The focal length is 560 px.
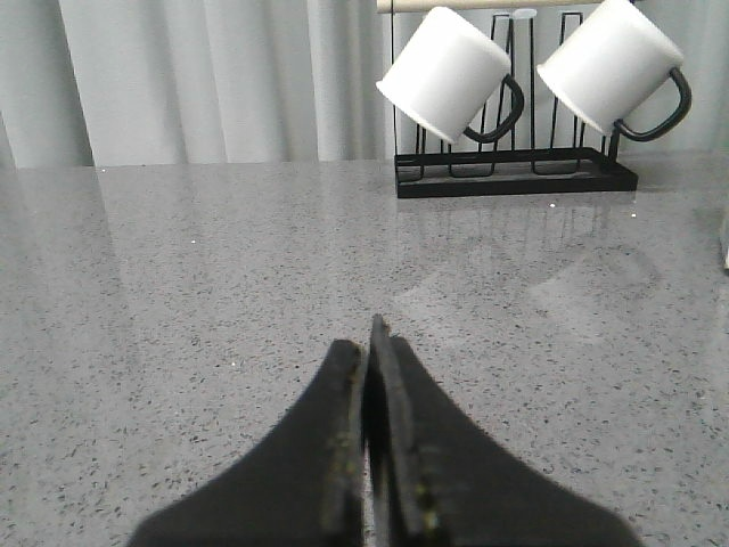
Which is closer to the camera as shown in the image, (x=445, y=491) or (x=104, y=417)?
(x=445, y=491)

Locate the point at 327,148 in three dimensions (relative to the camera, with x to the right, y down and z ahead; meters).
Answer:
(-0.048, -0.126, 0.708)

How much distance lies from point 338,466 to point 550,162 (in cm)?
62.4

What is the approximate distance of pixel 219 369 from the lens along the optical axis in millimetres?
285

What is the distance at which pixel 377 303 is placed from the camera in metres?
0.343

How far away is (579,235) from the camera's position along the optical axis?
0.431m

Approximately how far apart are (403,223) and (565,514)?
0.419 metres

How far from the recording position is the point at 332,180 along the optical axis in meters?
0.618

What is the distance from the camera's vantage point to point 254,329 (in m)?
0.320

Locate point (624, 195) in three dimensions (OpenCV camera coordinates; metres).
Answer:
(0.239, -0.049, 0.518)

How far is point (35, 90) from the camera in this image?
693 mm

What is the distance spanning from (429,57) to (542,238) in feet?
0.579

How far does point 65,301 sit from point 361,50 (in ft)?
1.469

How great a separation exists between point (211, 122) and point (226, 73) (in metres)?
0.066

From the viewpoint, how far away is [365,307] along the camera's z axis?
1.113 ft

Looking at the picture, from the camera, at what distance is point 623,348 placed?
286 millimetres

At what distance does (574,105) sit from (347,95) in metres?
0.292

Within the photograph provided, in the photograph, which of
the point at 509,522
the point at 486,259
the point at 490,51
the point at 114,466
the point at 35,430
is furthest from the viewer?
the point at 490,51

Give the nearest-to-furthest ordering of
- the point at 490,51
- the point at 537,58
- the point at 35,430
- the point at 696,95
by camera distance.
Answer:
the point at 35,430, the point at 490,51, the point at 537,58, the point at 696,95

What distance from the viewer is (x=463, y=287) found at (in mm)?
357

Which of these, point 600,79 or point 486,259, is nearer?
point 486,259

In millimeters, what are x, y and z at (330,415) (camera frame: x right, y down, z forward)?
(-5, 24, 80)
